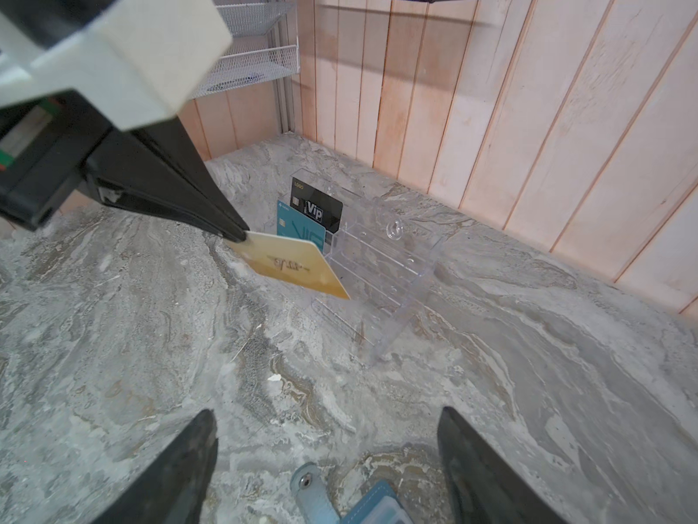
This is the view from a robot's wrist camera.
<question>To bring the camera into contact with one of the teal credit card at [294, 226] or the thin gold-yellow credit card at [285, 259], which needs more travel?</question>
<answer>The teal credit card</answer>
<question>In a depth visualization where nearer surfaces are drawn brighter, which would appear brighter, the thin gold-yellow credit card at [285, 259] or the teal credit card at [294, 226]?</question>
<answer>The thin gold-yellow credit card</answer>
